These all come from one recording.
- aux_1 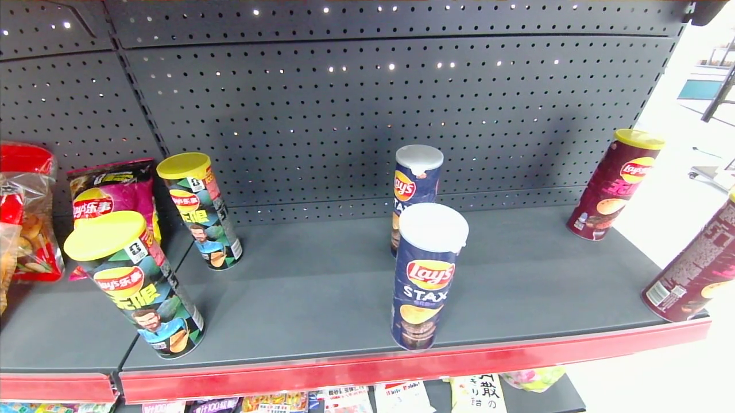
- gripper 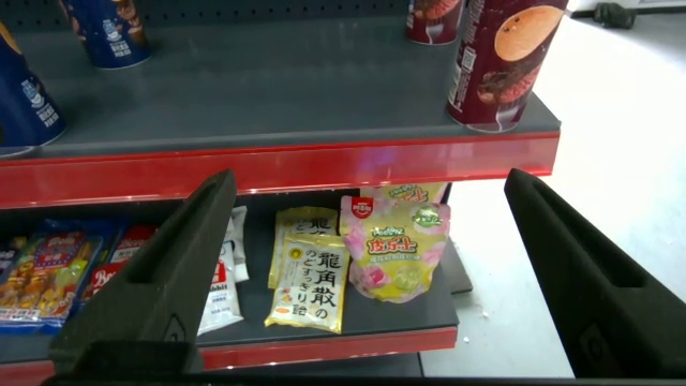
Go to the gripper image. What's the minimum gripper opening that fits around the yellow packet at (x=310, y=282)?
~123 millimetres
